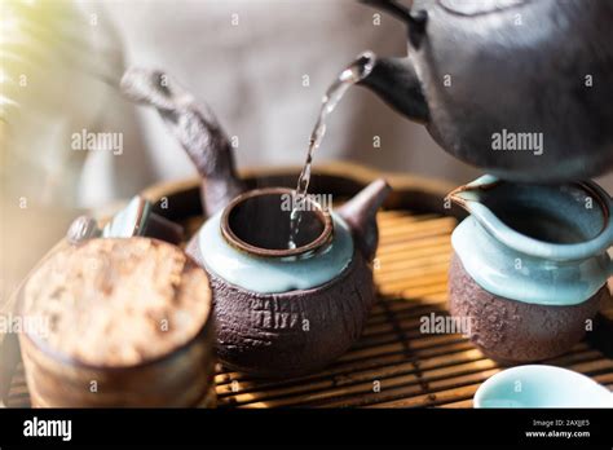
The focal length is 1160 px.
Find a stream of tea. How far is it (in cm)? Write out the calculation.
Location: (318, 135)
Opposite edges: (287, 246), (365, 52)
Span in pixels = √((365 − 287)² + (246 − 52)²) = 209 px
Physical span ≈ 9.9 cm
Depth = focal length × physical span ÷ span in pixels = 1160 × 9.9 ÷ 209 = 54.9 cm
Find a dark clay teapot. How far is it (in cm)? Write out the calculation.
Location: (259, 254)
Opposite edges: (142, 70), (336, 357)
Span in pixels = √((336 − 142)² + (357 − 70)²) = 346 px
Physical span ≈ 16.6 cm
Depth = focal length × physical span ÷ span in pixels = 1160 × 16.6 ÷ 346 = 55.7 cm
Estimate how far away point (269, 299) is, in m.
0.543
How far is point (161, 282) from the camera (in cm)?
50.4
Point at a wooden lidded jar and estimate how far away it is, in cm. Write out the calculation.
Location: (118, 327)
Opposite edges: (25, 320), (214, 332)
Span in pixels = √((214 − 25)² + (332 − 320)²) = 189 px
Physical span ≈ 7.9 cm
Depth = focal length × physical span ÷ span in pixels = 1160 × 7.9 ÷ 189 = 48.5 cm
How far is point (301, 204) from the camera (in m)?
0.584
